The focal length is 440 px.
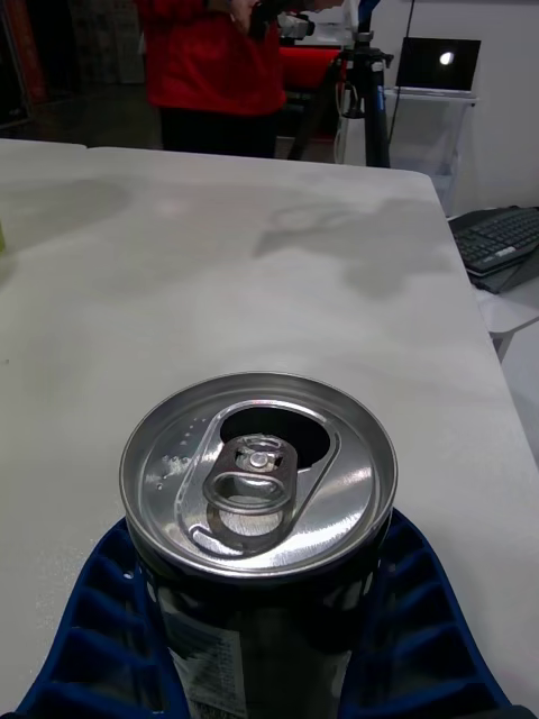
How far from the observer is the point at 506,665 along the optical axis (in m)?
0.149

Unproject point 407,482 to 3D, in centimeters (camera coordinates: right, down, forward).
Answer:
(6.7, 5.8, 21.3)

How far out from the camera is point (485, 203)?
2319mm

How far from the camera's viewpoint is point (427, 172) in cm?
226.4

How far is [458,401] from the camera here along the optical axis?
26.2cm

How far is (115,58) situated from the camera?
16.201 feet

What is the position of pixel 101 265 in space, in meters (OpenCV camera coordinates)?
(-0.149, -0.086, 0.395)

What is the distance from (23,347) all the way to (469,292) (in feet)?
1.154

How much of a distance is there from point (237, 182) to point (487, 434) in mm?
512

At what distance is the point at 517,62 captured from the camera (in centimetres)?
197.0

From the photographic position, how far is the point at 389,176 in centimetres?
68.3

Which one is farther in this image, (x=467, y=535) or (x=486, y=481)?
(x=486, y=481)

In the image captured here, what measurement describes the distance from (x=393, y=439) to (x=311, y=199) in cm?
42.2

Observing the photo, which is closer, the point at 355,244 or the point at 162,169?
the point at 355,244

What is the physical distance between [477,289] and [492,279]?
3.4cm

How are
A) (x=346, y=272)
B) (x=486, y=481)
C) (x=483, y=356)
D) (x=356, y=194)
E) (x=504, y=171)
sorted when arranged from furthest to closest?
(x=504, y=171) > (x=356, y=194) > (x=346, y=272) > (x=483, y=356) > (x=486, y=481)

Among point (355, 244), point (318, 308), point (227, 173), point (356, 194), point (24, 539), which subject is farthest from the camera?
point (227, 173)

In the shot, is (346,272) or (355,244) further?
(355,244)

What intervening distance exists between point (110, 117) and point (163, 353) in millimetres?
4960

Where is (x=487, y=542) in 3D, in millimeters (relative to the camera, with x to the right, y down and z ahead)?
(94, 77, 187)

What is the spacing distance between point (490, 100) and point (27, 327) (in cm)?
244.5

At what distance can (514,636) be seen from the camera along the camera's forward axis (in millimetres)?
157

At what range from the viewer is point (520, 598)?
16.8 cm
